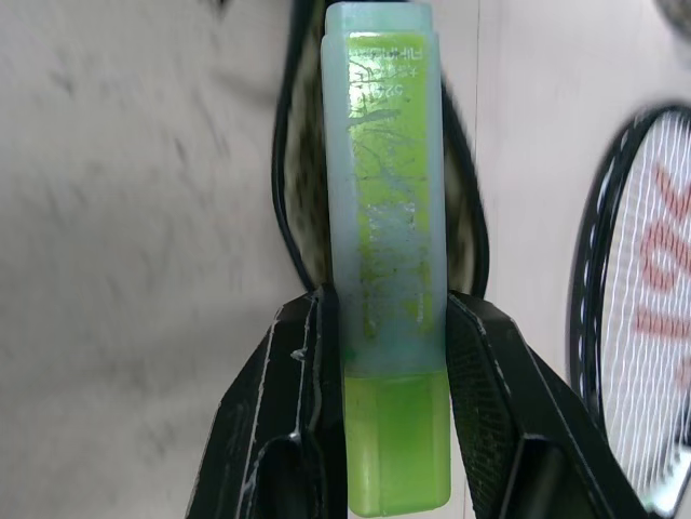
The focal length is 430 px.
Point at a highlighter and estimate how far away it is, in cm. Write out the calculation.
Position in the image: (383, 249)
Edge pixels: (331, 261), (446, 256)
Apparent span = sqrt((446 - 331)^2 + (261 - 256)^2) = 115 px
True span: about 2.4 cm
Distance = focal length * true span / apparent span = 430 * 2.4 / 115 = 9.0 cm
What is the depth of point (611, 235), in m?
0.306
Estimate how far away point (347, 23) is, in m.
0.087
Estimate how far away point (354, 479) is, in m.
0.096
